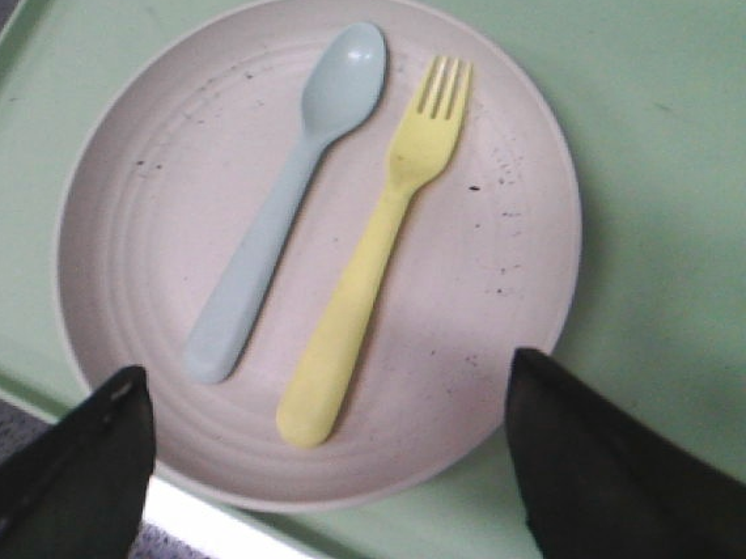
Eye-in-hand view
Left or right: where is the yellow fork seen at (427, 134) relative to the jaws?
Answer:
Pretty sure it's right.
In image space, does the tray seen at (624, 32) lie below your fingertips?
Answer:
No.
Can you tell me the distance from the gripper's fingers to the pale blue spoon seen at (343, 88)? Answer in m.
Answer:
0.187 m away.
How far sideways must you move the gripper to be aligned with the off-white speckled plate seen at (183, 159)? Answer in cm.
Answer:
It's 6.7 cm to the left.
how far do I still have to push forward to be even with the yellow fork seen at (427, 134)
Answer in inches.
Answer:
6.5 in along the approach axis.
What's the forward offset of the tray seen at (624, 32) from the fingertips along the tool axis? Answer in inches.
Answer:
The tray seen at (624, 32): 7.2 in.
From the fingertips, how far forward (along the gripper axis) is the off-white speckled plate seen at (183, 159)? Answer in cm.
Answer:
18.3 cm from the fingertips.
